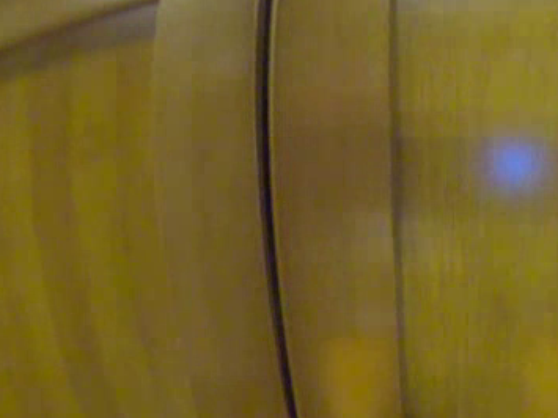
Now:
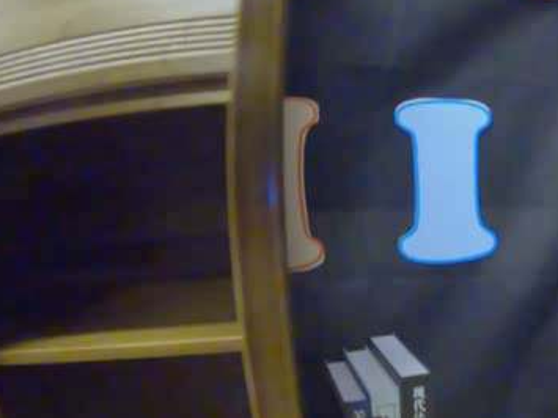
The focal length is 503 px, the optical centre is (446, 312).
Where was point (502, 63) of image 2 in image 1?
out of view
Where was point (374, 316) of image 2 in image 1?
out of view
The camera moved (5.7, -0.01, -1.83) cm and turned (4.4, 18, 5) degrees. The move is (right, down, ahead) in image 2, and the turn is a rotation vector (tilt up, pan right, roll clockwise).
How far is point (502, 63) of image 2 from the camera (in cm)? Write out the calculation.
Match in image 1: out of view, so can't triangulate
Depth by eye ≈ 78.5 cm
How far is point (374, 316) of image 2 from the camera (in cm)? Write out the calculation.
Match in image 1: out of view, so can't triangulate
Depth by eye ≈ 77.4 cm
